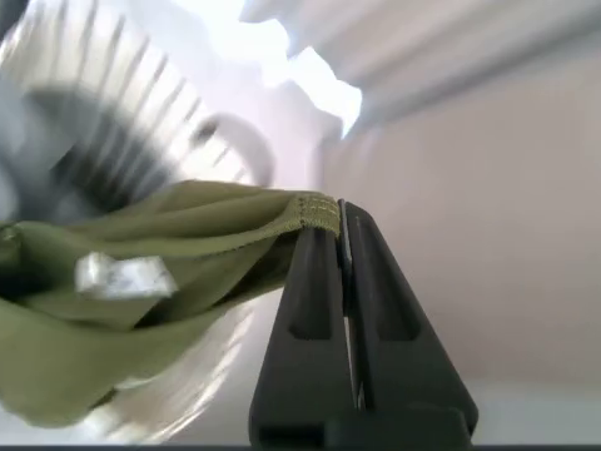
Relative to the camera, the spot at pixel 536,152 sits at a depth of 96.6cm.
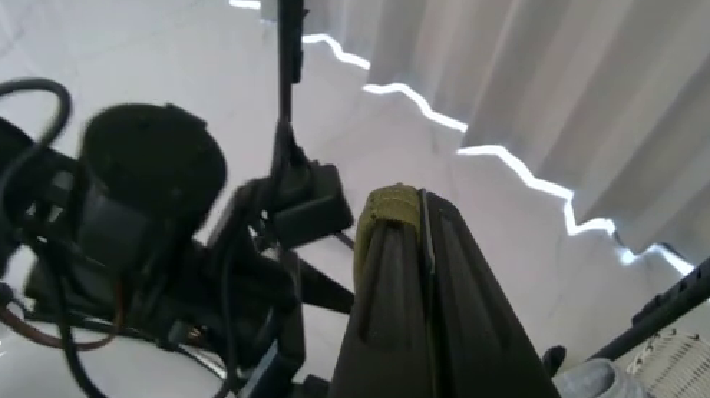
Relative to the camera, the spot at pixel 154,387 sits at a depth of 93.1cm.
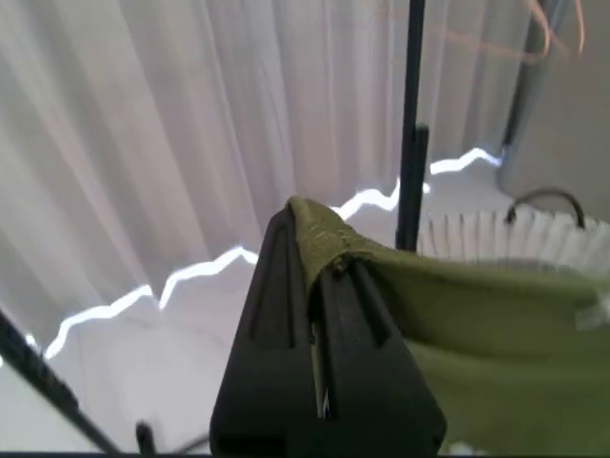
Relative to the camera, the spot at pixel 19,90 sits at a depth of 96.7cm.
